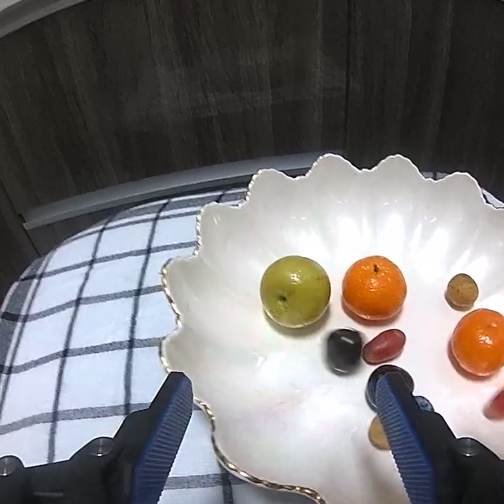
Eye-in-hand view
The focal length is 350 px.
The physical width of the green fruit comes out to 1.8 in.
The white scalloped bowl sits 7.7 in from the camera.
